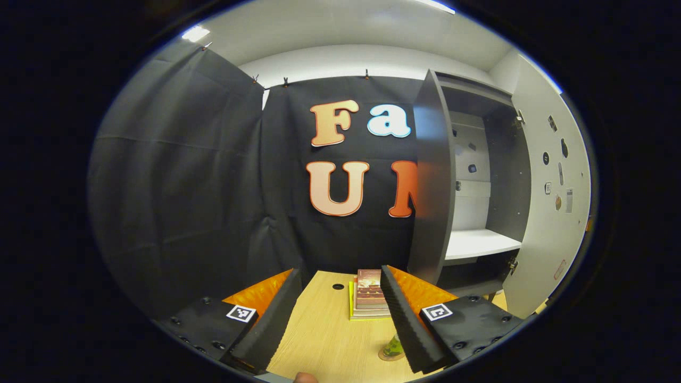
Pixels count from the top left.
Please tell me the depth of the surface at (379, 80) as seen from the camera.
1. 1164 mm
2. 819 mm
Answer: 2.
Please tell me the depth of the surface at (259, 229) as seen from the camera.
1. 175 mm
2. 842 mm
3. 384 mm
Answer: 2.
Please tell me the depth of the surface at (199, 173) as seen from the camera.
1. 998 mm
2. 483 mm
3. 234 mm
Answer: 2.
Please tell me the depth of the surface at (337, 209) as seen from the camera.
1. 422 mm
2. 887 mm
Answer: 2.
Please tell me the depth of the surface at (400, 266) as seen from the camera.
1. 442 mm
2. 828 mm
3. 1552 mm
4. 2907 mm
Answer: 2.
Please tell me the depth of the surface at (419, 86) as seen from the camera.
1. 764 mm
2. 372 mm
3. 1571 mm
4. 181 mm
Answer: 1.
